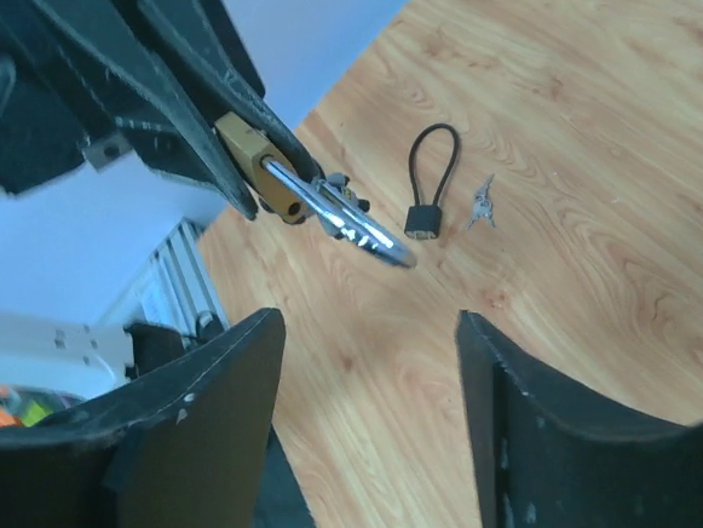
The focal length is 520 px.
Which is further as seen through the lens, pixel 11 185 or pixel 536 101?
pixel 536 101

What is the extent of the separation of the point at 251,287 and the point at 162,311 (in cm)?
18.0

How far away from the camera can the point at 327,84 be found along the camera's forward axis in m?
0.777

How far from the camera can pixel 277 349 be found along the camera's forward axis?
0.144 m

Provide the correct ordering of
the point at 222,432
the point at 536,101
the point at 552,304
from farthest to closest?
the point at 536,101 > the point at 552,304 > the point at 222,432

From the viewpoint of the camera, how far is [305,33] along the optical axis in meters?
0.716

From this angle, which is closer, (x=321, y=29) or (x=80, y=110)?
(x=80, y=110)

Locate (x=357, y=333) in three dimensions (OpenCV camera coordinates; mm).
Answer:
(7, 74, 554)

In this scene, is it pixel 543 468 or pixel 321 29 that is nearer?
pixel 543 468

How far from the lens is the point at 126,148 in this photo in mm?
217

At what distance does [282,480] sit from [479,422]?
48.5 cm

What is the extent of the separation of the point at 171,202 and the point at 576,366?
0.633 m

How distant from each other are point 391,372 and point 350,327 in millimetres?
75

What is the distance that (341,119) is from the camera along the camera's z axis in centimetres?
69.3

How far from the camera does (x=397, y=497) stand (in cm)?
46.5

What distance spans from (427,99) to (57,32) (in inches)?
19.09

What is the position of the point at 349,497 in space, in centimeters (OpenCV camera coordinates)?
(-0.2, 22.1, 49.4)

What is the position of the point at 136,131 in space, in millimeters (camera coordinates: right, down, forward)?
(-80, -49, 199)

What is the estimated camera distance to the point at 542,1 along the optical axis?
55.5cm

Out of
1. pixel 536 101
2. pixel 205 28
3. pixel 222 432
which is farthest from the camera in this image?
pixel 536 101

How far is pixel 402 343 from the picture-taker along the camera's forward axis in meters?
0.516

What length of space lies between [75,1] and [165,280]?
68.2 cm

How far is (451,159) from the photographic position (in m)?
0.552
